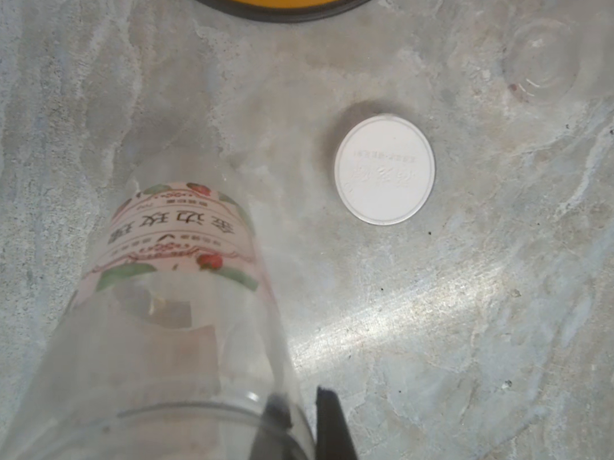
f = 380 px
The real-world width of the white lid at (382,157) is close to 6.2 centimeters.
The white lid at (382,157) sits 23.3 centimeters from the camera.
